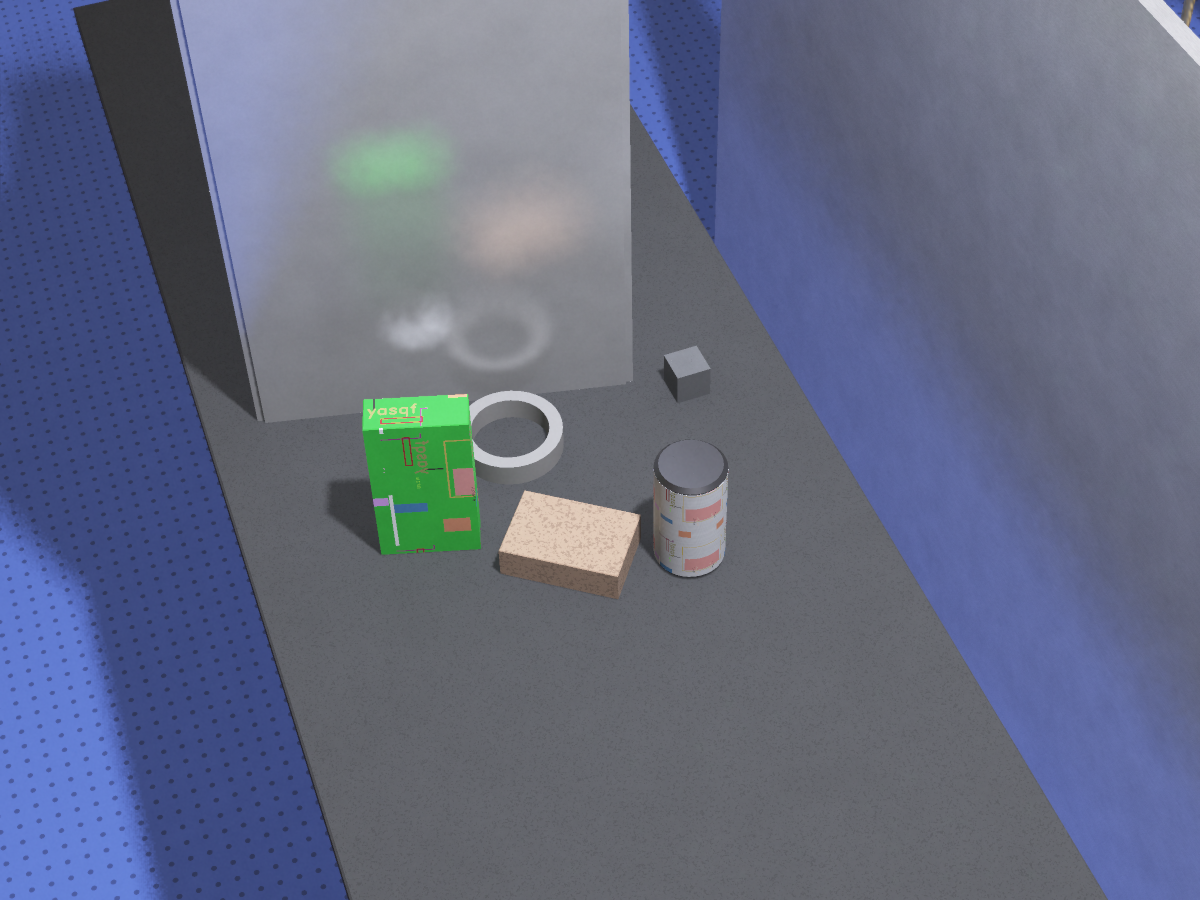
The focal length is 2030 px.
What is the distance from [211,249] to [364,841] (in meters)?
0.770

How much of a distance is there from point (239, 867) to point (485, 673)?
2.972 ft

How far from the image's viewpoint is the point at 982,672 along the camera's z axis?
8.425 feet

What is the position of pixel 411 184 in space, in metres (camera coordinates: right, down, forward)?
(-0.168, -0.236, 1.809)

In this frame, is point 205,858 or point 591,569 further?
point 205,858

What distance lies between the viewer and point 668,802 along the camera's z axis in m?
1.696

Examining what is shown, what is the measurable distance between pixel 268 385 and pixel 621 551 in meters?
0.395

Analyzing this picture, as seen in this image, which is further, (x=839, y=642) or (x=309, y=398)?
(x=309, y=398)

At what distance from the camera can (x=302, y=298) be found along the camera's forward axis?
6.202 feet

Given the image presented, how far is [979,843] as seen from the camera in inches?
65.50

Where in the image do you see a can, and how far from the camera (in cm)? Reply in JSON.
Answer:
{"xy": [690, 507], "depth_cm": 178.3}

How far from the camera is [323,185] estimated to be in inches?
70.73

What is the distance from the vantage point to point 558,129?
1.785m

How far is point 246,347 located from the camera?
1931 mm

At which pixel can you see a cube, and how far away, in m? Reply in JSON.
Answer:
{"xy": [687, 374], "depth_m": 1.988}

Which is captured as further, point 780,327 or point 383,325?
point 780,327

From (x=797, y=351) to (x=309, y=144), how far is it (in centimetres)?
128.9

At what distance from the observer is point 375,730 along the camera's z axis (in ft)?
5.747

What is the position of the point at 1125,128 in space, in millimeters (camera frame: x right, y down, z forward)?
(483, -296, 1869)
